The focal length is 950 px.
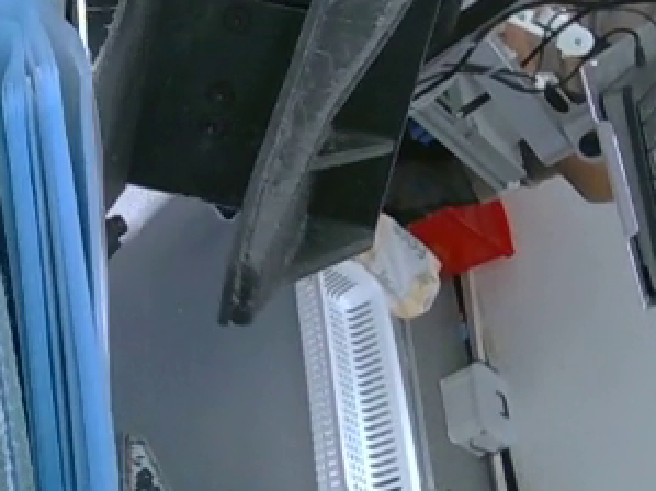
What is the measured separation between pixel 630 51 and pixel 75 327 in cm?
79.5

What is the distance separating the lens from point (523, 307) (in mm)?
3166

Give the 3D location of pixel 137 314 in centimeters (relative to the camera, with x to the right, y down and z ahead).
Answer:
(-15.5, 5.6, 75.1)

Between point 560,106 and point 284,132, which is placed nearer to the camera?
point 284,132

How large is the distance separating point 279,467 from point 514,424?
2285 mm

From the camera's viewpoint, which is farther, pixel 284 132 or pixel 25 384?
pixel 284 132

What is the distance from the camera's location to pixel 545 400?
2.97 meters

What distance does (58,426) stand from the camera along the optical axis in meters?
0.08

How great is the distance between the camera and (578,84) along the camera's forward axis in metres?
0.84

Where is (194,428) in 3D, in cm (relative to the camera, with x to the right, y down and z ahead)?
(-10.7, 14.6, 74.1)

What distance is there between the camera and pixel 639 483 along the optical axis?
8.802ft

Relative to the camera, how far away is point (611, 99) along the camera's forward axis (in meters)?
0.70

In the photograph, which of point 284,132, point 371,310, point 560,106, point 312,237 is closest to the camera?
point 284,132

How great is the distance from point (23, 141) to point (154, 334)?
2.259ft

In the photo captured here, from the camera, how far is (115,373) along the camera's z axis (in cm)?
70.0

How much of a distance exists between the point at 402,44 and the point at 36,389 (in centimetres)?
14.4

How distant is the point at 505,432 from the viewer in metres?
2.90

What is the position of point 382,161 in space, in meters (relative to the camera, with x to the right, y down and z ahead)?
(0.011, -0.019, 0.221)

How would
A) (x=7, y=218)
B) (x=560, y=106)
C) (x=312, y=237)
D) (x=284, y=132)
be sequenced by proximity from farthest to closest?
(x=560, y=106), (x=312, y=237), (x=284, y=132), (x=7, y=218)

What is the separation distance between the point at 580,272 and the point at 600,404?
441mm

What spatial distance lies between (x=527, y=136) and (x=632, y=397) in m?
2.07

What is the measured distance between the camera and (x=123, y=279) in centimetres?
76.0
